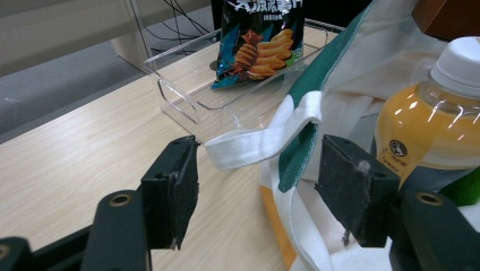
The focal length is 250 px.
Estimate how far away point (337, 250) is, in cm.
20.9
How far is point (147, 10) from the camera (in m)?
1.449
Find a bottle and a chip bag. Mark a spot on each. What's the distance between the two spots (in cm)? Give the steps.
Bottle: at (427, 130), depth ≈ 13.0 cm
Chip bag: at (262, 24), depth ≈ 31.6 cm
Gap across the image ≈ 15.9 cm
Depth gap = 31.6 − 13.0 = 18.6 cm
Straight-line distance = √(gap across the image² + depth gap²) = √(15.9² + 18.6²) = 24.5 cm
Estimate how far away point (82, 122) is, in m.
0.362
